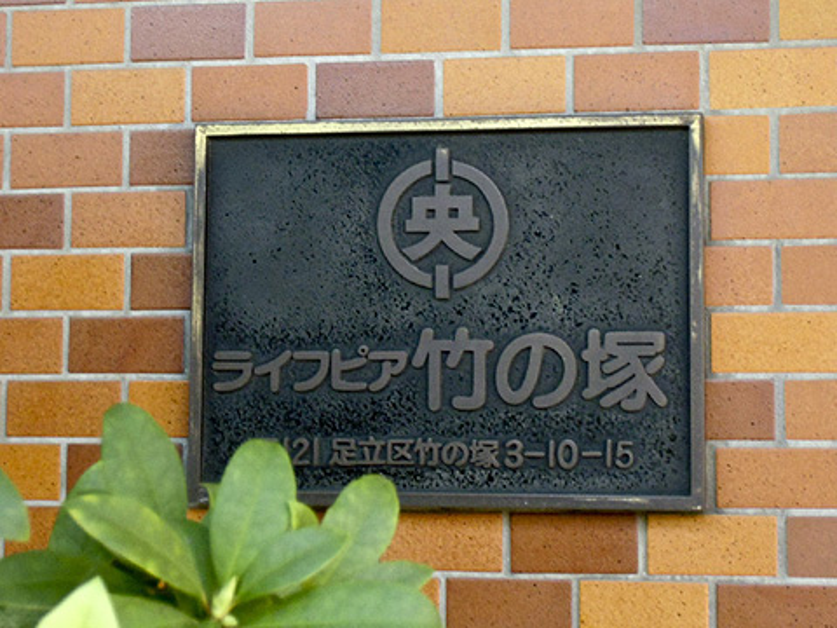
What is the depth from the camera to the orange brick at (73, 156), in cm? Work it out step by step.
Edges: (10, 161), (121, 158)
True span across the line of sight ≈ 9.0 cm
Span in pixels = √((121 - 10)² + (161 - 158)²) = 111 px
Focal length ≈ 1640 px
Distance from the camera = focal length · true span / span in pixels = 1640 · 9.0 / 111 = 133.0 cm
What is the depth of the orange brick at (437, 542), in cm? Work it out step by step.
Edges: (387, 550), (503, 550)
True span across the line of sight ≈ 9.0 cm
Span in pixels = 503 - 387 = 116 px
Distance from the camera = focal length · true span / span in pixels = 1640 · 9.0 / 116 = 127.2 cm
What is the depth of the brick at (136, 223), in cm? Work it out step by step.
Edges: (71, 221), (186, 219)
True span across the line of sight ≈ 9.4 cm
Span in pixels = √((186 - 71)² + (221 - 219)²) = 115 px
Distance from the camera = focal length · true span / span in pixels = 1640 · 9.4 / 115 = 134.1 cm
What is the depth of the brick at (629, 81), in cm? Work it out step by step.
Edges: (574, 81), (699, 81)
True span across the line of sight ≈ 9.7 cm
Span in pixels = 699 - 574 = 125 px
Distance from the camera = focal length · true span / span in pixels = 1640 · 9.7 / 125 = 127.3 cm
